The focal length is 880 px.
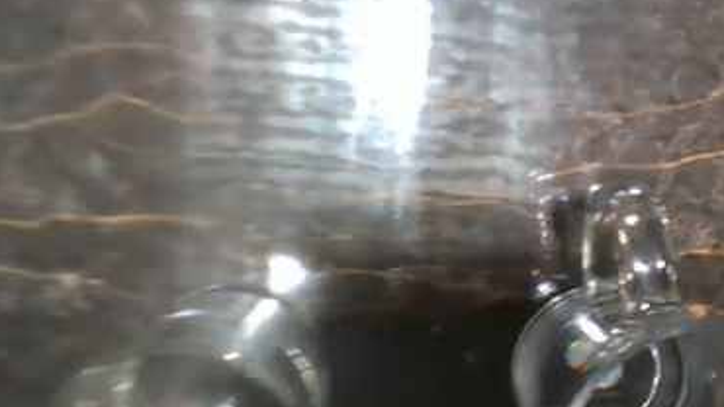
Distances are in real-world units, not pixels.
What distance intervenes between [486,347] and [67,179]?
18.1cm

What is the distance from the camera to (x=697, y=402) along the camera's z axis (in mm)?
362

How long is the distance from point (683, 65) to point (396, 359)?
166 millimetres

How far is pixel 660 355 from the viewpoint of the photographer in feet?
1.19

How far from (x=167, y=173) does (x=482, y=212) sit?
5.00 inches

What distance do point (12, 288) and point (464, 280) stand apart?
18.2cm

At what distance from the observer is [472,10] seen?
0.35 meters

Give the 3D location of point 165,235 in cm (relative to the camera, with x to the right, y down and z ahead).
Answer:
(-7.9, 1.3, 36.0)

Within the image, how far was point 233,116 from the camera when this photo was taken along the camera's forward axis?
35.7 centimetres

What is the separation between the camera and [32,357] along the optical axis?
0.36m

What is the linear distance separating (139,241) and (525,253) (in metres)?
0.16

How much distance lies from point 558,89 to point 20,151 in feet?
0.70

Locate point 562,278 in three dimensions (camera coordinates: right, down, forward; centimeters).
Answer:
(8.3, 3.1, 36.1)

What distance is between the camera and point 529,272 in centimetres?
36.0

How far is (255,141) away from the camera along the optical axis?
0.36 m

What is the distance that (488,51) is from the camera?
354 mm

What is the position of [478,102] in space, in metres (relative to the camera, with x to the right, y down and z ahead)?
(0.047, -0.040, 0.355)

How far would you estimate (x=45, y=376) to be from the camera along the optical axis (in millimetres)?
366
